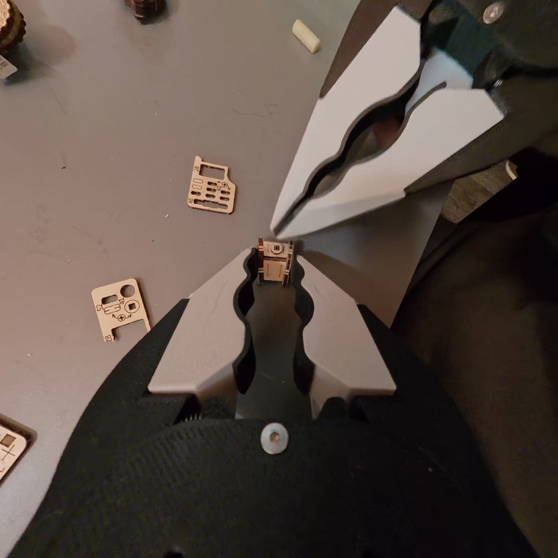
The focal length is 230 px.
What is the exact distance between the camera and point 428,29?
9.3 centimetres

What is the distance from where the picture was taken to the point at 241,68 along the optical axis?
18.4 centimetres

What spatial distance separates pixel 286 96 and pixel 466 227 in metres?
0.209

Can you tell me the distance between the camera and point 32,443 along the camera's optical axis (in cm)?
10.8

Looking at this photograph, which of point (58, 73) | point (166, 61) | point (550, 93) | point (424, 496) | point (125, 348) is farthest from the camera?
point (166, 61)

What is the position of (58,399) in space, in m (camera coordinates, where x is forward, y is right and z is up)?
(0.114, -0.107, -0.058)

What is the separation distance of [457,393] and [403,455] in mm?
135

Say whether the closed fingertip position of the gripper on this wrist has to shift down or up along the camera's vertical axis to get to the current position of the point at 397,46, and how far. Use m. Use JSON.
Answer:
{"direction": "up", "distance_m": 0.079}

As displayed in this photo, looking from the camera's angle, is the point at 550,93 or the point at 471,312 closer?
the point at 550,93

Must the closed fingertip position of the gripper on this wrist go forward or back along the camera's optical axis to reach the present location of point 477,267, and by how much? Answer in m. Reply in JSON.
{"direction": "forward", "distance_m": 0.035}

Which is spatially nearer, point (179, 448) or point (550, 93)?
point (179, 448)

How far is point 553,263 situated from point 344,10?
11.32 inches

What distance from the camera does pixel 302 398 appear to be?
140 mm

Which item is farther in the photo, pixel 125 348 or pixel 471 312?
pixel 471 312

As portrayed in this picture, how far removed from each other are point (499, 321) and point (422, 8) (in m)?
0.173

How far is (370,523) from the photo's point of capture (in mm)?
40

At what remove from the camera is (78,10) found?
6.37 inches

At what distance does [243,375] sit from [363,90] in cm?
12.3

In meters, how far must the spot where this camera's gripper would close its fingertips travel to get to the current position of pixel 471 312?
0.143

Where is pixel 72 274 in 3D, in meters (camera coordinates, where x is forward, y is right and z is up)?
(0.127, -0.112, 0.002)

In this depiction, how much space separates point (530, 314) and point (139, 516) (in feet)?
0.702

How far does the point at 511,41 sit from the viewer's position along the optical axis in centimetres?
8.2

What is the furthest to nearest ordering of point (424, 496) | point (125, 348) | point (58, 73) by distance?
point (58, 73) → point (125, 348) → point (424, 496)

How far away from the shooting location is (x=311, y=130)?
0.357 ft

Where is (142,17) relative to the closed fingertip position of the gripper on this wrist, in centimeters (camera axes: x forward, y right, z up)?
(1.6, -9.8, 17.3)

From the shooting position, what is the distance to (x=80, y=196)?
136 millimetres

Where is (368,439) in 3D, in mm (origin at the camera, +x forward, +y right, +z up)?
(50, 19, -34)
